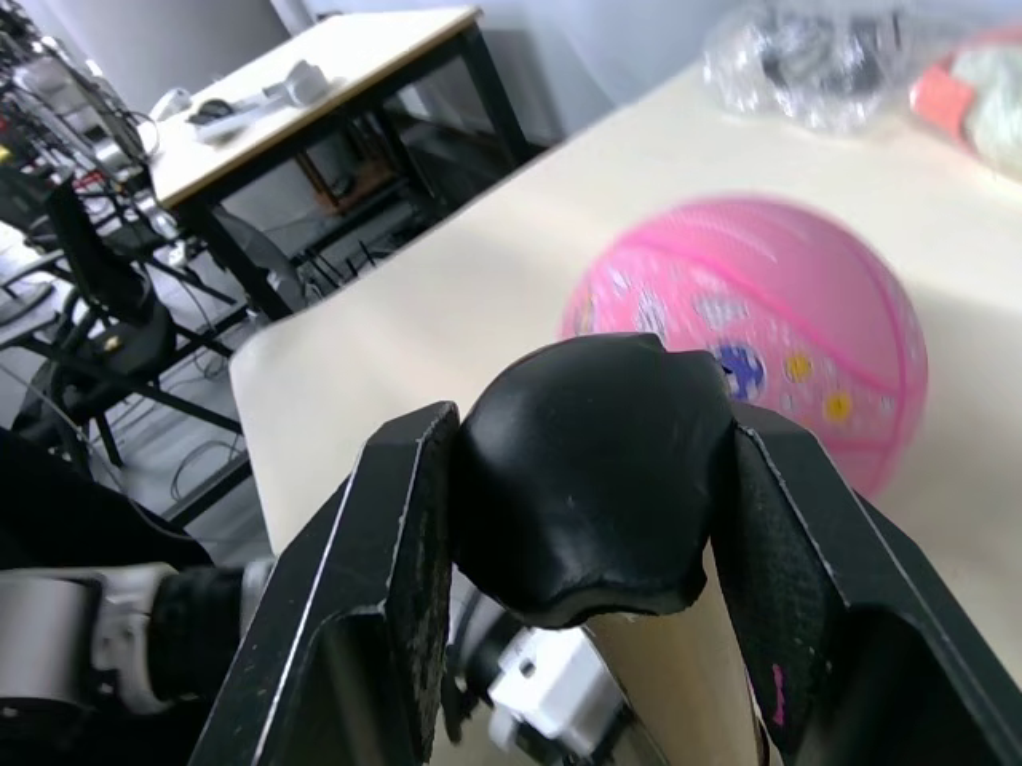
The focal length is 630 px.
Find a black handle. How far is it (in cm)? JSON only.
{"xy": [582, 479], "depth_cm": 7.7}
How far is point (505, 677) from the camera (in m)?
0.24
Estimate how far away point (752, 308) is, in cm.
24.1
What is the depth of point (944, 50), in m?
0.53
